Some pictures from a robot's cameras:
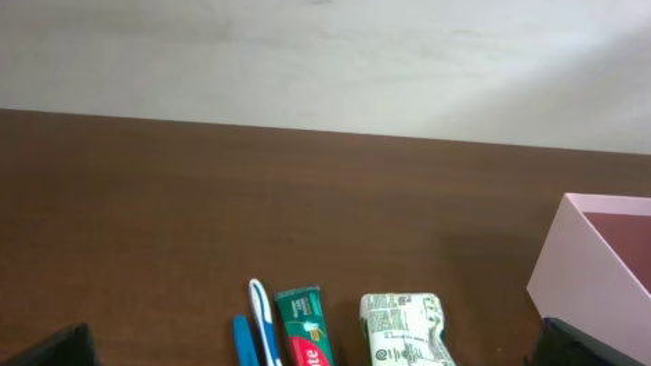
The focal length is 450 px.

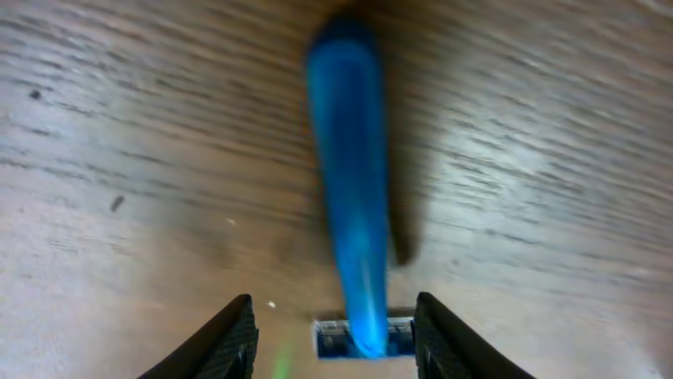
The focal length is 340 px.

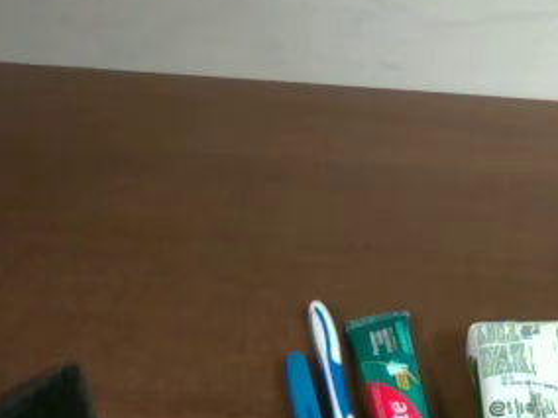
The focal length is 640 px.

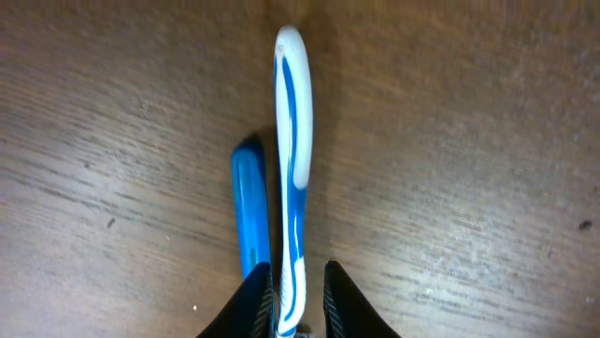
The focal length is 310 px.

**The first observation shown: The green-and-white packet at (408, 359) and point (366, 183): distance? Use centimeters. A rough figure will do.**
27 cm

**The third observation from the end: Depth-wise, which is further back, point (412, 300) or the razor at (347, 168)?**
Point (412, 300)

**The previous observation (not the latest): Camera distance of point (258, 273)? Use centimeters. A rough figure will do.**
39 cm

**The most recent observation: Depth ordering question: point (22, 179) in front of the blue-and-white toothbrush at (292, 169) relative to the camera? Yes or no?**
No

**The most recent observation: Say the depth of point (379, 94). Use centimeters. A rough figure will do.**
10 cm

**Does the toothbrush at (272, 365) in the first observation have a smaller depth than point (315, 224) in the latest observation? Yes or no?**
No

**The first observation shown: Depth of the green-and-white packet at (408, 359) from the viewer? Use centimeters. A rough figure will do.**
26 cm

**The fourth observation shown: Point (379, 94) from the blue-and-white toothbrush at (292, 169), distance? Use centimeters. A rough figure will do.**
4 cm

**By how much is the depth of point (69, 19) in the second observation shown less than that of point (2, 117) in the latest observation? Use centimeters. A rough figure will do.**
7 cm

